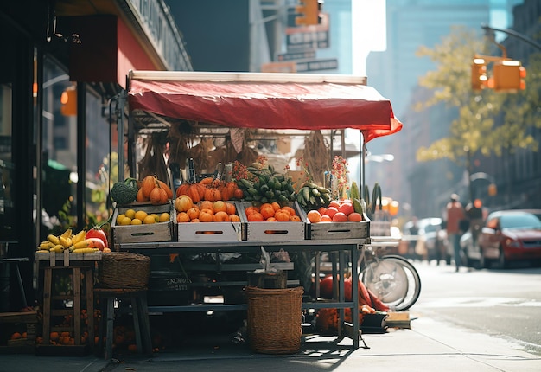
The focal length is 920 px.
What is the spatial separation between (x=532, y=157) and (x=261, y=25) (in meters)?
29.4

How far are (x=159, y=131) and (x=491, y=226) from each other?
17963mm

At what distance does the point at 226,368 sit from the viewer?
8.05 metres

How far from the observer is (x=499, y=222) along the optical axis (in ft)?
92.5

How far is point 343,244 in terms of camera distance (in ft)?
31.2

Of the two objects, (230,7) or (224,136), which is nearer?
(224,136)

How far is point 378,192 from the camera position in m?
13.6

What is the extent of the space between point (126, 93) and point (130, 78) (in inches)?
6.9

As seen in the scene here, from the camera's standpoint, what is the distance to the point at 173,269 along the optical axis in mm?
10695

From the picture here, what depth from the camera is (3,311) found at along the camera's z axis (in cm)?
1070

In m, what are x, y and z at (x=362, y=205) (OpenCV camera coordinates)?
(1.02, 0.22, 10.26)

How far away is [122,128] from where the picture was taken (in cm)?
1041

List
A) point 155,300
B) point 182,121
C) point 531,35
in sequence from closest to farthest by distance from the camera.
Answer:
point 155,300, point 182,121, point 531,35

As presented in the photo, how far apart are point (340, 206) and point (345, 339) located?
1.63m

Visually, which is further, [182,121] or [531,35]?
[531,35]

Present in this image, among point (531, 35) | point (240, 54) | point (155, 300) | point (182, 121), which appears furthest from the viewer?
point (531, 35)

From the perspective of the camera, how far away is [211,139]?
517 inches

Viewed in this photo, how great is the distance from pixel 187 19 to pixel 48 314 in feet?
84.1

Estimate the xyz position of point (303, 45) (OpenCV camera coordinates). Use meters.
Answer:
(1.51, -6.39, 41.94)

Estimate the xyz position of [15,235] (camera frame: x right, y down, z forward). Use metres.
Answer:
(-3.07, 0.60, 11.07)

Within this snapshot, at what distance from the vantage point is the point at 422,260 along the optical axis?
4469 centimetres

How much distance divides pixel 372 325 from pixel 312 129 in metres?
2.60

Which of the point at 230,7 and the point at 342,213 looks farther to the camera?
the point at 230,7
